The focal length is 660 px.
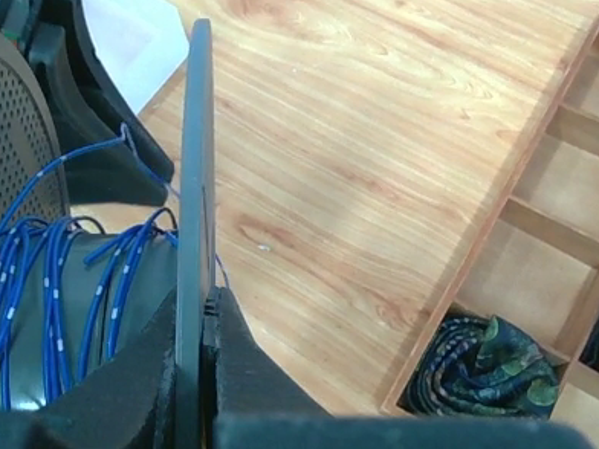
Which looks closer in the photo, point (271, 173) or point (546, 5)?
point (271, 173)

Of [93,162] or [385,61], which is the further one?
[385,61]

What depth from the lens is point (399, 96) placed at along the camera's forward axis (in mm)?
564

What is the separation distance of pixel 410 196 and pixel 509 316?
0.117 meters

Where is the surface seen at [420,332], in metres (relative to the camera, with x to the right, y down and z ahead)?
(0.088, 0.079, 0.498)

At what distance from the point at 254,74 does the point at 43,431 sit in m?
0.564

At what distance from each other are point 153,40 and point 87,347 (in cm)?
43.8

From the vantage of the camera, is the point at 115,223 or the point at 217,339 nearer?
the point at 217,339

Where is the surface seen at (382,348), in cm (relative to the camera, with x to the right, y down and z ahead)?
(6.0, 9.2, 49.6)

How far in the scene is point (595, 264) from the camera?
0.499 m

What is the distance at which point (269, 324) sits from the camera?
506 mm

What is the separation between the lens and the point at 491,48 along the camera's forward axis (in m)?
0.574

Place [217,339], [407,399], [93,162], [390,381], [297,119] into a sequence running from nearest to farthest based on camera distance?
[217,339]
[93,162]
[407,399]
[390,381]
[297,119]

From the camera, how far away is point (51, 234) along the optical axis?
0.165 m

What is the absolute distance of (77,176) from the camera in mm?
323

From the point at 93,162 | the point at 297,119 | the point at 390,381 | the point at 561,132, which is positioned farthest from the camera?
the point at 297,119

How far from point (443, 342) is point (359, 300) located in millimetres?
82

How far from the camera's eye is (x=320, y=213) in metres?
0.534

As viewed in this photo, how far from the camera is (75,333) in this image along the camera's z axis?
0.151 m

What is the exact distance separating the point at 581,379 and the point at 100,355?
1.302ft

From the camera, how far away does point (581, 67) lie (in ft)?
1.683

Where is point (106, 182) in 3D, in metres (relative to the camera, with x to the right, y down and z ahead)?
(-0.100, -0.022, 0.330)

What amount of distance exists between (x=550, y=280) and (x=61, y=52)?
1.263 feet
